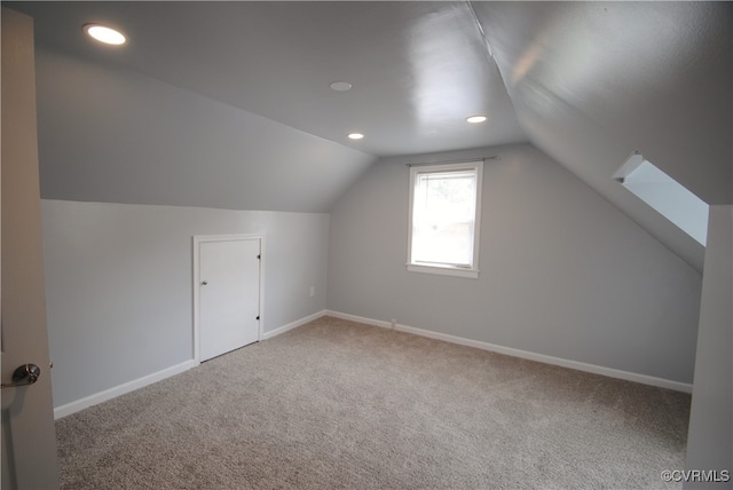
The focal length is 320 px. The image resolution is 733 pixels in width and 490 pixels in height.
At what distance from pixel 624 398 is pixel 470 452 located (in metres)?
1.63

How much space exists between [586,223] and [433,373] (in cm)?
205

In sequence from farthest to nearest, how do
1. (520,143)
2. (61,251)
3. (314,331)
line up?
(314,331), (520,143), (61,251)

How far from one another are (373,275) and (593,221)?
2516 mm

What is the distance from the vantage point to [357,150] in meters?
3.79

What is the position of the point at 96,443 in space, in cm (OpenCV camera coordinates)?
(-166, 123, 200)

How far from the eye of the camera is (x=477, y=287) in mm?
3697

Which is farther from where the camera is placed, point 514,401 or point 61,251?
point 514,401

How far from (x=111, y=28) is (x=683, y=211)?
3.25 meters

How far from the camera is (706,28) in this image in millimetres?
576

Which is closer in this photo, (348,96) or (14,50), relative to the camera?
(14,50)

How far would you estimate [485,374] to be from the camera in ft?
10.1

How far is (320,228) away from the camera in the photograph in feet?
15.1

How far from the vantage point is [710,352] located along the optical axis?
100cm

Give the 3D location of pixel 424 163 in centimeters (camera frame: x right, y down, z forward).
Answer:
(70, -99, 392)

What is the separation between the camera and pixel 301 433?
2.17 metres

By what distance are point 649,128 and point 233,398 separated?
295 centimetres

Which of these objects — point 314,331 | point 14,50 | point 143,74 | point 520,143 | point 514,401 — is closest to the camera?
point 14,50

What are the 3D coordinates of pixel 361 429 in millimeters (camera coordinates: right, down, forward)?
(-35, 1266, 2223)

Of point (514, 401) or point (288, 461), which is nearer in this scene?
point (288, 461)

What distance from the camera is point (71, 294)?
2277mm

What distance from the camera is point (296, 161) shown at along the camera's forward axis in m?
3.36

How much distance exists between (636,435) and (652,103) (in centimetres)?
239
